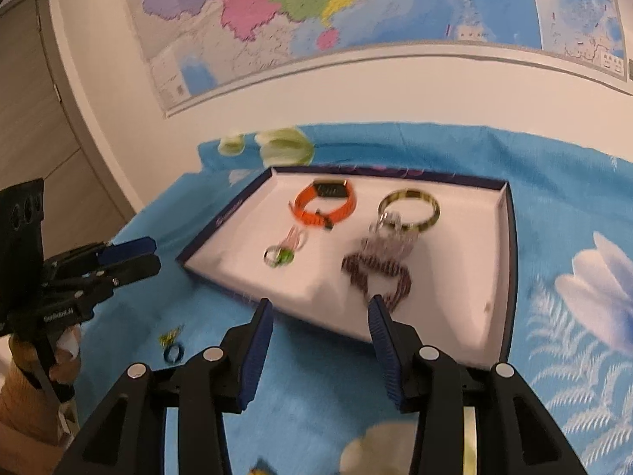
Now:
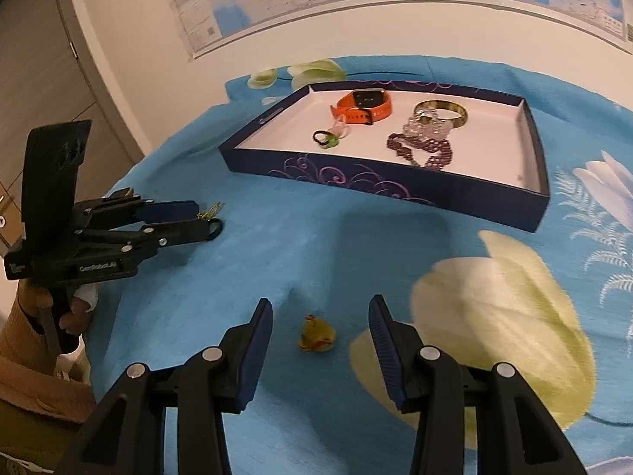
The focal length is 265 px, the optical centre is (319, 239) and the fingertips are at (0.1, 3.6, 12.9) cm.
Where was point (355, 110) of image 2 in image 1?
[312, 214]
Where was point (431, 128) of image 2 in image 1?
[392, 244]
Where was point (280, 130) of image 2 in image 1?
[238, 230]
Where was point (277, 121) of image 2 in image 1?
[235, 219]
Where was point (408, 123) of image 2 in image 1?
[369, 232]
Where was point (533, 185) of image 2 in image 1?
[498, 324]
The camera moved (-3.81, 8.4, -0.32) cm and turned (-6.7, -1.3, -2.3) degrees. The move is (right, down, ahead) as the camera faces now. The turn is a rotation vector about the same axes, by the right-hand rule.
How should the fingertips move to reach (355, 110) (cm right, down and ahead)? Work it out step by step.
Same point in image 1: (312, 214)
Lens distortion: too large to triangulate
Estimated depth ≈ 25.9 cm
Right of the camera ≈ 3.9 cm
Down from the camera ≈ -13.9 cm
From the fingertips = (right, down, depth) − fingertips = (3.9, -13.9, 25.9) − (0.1, 3.6, 12.9) = (3.8, -17.5, 13.0) cm
Between the fingers? no
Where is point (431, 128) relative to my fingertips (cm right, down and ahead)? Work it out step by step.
Same point in image 1: (392, 244)
Lens distortion: too large to triangulate
Estimated depth ≈ 21.5 cm
Right of the camera ≈ 10.4 cm
Down from the camera ≈ -10.3 cm
From the fingertips = (right, down, depth) − fingertips = (10.4, -10.3, 21.5) − (0.1, 3.6, 12.9) = (10.3, -13.9, 8.6) cm
Between the fingers? no
